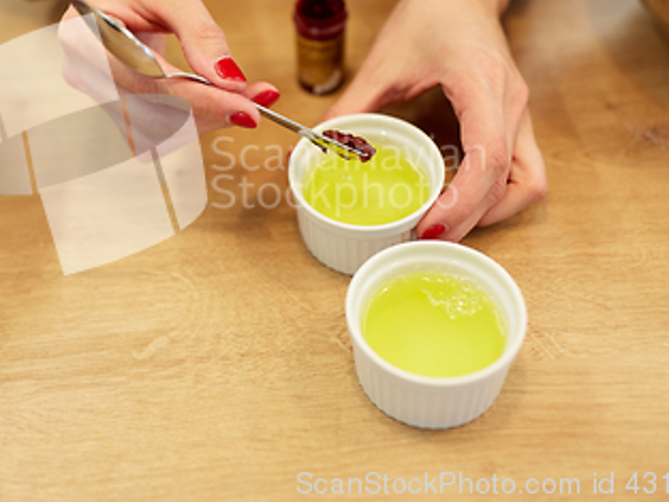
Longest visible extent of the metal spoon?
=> Around 14.3 cm long.
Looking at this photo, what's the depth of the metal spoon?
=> Around 49.8 cm.
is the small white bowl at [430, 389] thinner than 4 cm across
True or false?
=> False.
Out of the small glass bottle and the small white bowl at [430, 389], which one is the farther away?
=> The small glass bottle sits farther back.
